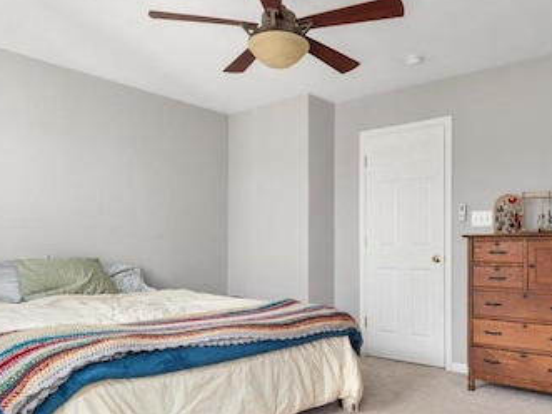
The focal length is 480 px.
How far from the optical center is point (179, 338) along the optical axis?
2075 mm

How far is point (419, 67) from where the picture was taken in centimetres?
391

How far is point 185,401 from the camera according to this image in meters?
2.00

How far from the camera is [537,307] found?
122 inches

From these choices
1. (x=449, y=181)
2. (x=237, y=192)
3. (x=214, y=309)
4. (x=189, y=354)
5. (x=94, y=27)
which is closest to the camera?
(x=189, y=354)

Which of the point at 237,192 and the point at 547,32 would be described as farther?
the point at 237,192

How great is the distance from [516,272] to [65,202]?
348cm

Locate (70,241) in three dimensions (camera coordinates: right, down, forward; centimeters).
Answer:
(-166, 30, 398)

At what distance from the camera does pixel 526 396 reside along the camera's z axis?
315 cm

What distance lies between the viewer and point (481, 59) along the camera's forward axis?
3.72 m

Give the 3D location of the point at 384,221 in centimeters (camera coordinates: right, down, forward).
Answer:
(102, 15, 444)

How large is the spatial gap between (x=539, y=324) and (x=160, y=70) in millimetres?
3463

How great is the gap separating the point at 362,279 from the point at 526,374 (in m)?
1.76

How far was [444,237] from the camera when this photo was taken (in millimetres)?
4013

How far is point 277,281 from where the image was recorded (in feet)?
15.7

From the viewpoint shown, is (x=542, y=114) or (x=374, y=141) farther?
(x=374, y=141)

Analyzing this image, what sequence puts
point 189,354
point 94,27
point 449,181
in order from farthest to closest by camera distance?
point 449,181 > point 94,27 > point 189,354

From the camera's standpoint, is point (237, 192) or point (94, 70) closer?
point (94, 70)

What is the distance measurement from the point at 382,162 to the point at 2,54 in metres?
3.18

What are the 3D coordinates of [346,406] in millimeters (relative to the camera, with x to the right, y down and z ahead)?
(434, 1232, 2836)

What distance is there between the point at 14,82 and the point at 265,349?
2873 mm

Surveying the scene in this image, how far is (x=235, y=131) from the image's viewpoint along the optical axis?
17.4 ft

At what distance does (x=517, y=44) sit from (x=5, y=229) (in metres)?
3.94
